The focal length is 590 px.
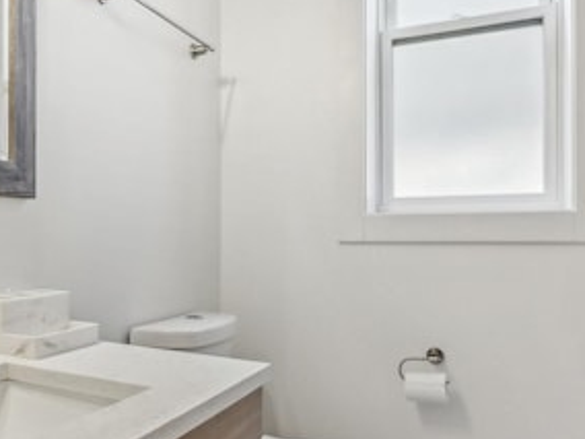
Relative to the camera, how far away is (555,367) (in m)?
1.92

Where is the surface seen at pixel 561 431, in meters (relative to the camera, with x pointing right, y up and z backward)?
(0.77, -0.63, -1.90)

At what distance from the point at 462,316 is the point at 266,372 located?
3.37 feet

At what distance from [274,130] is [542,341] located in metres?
1.09

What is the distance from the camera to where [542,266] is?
194 centimetres

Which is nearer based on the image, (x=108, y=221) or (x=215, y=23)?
(x=108, y=221)

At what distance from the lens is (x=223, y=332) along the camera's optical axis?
1848mm

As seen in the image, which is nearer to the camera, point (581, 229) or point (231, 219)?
point (581, 229)

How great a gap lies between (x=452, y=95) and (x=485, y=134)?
6.8 inches

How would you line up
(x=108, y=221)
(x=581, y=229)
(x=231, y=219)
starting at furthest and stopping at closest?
(x=231, y=219), (x=581, y=229), (x=108, y=221)

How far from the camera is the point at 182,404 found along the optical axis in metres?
0.86

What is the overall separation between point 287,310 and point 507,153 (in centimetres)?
88

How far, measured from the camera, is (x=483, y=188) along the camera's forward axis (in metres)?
2.12

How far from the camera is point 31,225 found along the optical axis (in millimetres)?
1311

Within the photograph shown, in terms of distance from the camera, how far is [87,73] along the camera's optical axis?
1.53m

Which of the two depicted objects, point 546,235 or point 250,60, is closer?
point 546,235

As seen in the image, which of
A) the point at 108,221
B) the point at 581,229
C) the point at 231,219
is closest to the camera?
the point at 108,221

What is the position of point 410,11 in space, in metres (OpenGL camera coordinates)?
(0.38, 0.71, -2.23)

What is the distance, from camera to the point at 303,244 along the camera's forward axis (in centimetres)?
215

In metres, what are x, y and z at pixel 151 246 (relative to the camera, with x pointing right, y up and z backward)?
(-0.44, -0.08, -1.79)

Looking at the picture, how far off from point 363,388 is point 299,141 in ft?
2.89

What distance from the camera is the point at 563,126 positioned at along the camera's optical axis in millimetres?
2042

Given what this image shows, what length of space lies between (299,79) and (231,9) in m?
0.41
